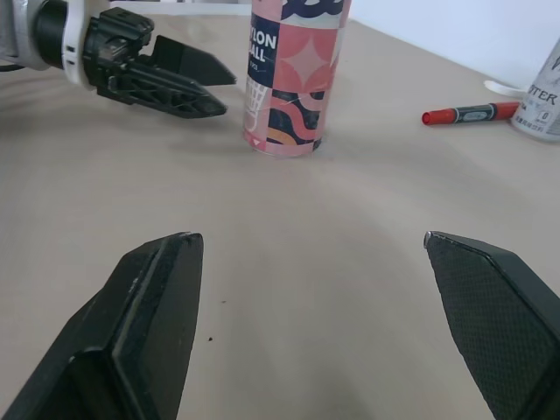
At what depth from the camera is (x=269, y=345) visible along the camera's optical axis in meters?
0.140

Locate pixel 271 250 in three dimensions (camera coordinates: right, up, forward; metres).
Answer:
(-0.006, -0.021, 0.184)

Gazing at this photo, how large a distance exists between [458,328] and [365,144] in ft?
0.739

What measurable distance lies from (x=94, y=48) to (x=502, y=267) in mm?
267

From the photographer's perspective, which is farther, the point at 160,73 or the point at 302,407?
the point at 160,73

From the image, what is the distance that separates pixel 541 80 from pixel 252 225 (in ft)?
1.100

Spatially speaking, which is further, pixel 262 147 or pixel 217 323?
pixel 262 147

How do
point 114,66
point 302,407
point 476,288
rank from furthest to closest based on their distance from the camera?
point 114,66, point 302,407, point 476,288

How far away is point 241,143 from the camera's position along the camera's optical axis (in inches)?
10.67

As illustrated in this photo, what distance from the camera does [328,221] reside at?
209 mm

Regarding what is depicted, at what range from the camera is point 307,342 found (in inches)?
5.65

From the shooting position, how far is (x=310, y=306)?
15.8 cm

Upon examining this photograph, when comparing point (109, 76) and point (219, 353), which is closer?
point (219, 353)

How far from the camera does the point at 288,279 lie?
16.9 cm

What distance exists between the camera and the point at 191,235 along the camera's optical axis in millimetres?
90

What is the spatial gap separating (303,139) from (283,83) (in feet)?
0.150

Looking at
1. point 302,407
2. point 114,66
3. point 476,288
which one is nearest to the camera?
point 476,288

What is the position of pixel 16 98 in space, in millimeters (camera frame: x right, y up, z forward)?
(-215, 90, 277)

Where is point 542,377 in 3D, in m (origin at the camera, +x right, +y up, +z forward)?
(0.044, -0.028, 0.058)

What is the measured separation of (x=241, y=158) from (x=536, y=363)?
21.8 centimetres

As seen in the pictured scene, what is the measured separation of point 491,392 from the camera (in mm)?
71

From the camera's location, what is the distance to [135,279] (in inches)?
2.61

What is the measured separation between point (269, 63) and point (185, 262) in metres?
0.183
